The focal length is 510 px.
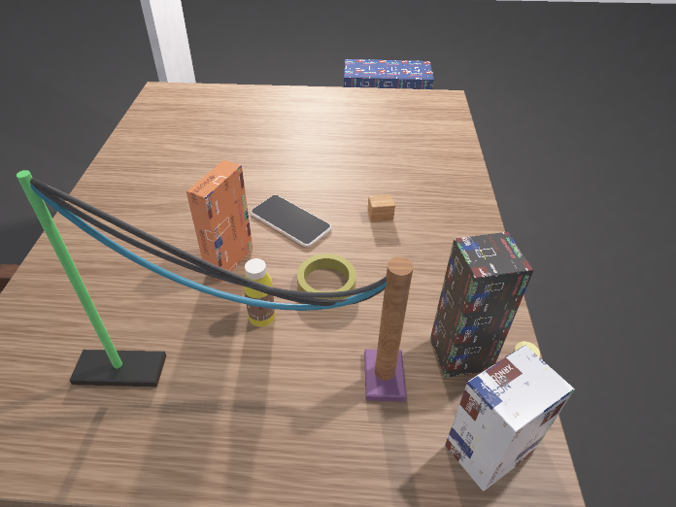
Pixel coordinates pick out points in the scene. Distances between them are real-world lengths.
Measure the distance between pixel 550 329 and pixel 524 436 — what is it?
156.0cm

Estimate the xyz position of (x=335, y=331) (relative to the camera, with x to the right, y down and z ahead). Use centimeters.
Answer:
(-0.4, 12.2, 79.4)

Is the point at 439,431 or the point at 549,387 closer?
the point at 549,387

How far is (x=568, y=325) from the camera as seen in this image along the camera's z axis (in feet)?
6.590

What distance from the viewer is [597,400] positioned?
1781 millimetres

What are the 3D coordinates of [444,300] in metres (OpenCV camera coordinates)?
(0.146, 0.064, 0.702)

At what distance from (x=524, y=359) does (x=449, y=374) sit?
0.170m

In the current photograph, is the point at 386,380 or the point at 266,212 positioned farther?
the point at 266,212

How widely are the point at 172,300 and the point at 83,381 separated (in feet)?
0.597

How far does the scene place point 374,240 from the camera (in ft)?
3.101

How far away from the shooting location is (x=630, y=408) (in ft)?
5.784

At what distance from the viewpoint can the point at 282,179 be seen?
42.39 inches

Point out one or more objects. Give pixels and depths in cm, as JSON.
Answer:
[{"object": "phone", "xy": [291, 220], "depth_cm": 96.8}, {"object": "box", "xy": [478, 302], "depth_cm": 62.6}]

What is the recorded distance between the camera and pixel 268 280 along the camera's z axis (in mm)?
748

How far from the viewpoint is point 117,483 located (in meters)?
0.623

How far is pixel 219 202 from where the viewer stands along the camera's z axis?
773 mm

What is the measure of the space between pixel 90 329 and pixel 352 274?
16.68 inches

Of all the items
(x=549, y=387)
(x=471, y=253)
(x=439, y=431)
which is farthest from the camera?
(x=439, y=431)
